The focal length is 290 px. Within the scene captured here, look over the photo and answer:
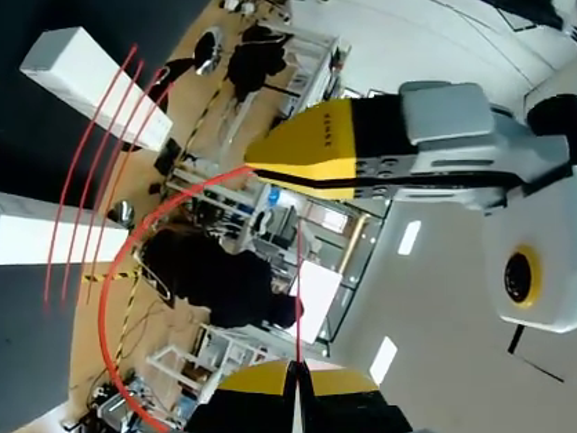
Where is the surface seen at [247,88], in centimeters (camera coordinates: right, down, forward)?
(-28.0, -87.0, 183.5)

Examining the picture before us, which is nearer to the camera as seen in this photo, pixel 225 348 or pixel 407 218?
pixel 225 348

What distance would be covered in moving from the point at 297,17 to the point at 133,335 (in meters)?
3.627

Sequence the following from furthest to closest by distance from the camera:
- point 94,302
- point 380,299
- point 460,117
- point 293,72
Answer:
point 380,299 > point 293,72 > point 94,302 > point 460,117

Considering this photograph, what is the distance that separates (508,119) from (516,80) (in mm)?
3175

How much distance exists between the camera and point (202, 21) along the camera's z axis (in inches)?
60.91

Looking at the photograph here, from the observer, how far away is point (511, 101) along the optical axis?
2.298m

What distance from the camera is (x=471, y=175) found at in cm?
11.1

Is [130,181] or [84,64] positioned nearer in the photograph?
[84,64]

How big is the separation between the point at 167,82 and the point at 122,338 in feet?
7.294

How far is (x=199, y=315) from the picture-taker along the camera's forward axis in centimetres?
403.4

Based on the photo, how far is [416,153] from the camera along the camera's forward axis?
3.53 inches

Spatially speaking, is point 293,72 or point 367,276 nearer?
point 293,72

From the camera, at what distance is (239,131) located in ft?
9.984

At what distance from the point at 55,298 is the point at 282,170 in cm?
59.1

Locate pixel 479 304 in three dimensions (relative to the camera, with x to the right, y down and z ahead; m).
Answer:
(1.573, 0.700, 1.941)

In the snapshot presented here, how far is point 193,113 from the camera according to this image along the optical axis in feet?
6.627

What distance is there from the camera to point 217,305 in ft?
4.962

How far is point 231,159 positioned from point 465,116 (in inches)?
125.74

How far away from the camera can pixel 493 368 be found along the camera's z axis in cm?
138.7

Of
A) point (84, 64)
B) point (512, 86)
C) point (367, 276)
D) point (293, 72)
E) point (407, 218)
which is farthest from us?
point (367, 276)

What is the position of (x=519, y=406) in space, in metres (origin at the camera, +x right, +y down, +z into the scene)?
(1.304, 1.046, 0.973)

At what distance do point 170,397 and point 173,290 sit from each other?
12.294ft
